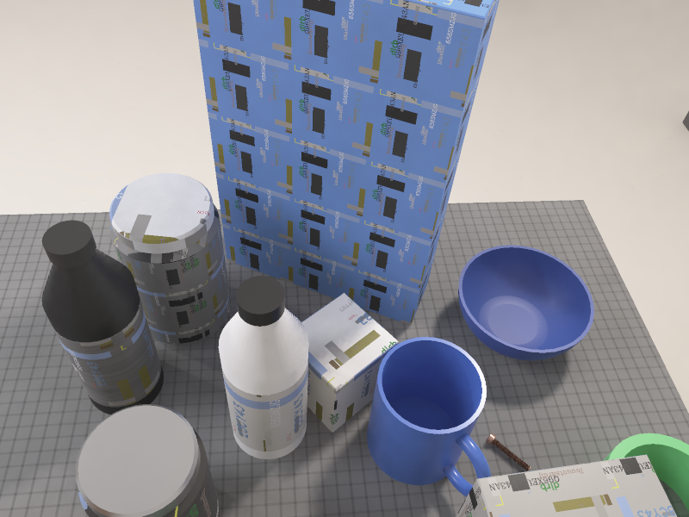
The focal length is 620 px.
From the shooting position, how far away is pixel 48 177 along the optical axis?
1781mm

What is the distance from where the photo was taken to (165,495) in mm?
360

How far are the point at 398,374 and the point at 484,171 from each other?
4.931 feet

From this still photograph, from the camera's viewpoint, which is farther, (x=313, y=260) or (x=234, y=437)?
(x=313, y=260)

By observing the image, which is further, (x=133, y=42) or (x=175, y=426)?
(x=133, y=42)

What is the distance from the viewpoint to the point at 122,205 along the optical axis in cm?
48.4

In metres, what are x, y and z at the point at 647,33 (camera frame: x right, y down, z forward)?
(1.230, -0.915, 2.532)

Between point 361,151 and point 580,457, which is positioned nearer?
point 361,151

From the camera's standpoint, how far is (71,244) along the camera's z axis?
395 mm

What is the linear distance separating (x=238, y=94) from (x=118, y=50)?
200.1cm

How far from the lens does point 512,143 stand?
2007 mm

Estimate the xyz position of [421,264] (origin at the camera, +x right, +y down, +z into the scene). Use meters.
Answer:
(0.065, 0.005, 0.529)

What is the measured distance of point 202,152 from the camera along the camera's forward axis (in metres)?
1.890

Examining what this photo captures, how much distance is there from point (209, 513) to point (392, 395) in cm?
18.0

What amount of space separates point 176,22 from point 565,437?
7.477 feet

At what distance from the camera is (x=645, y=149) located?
79.81 inches

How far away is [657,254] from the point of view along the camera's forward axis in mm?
1721

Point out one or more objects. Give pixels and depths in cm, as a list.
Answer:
- bottle (265, 370): 40.5 cm
- box (343, 359): 48.3 cm
- bolt (506, 451): 51.1 cm
- mug (428, 401): 53.9 cm
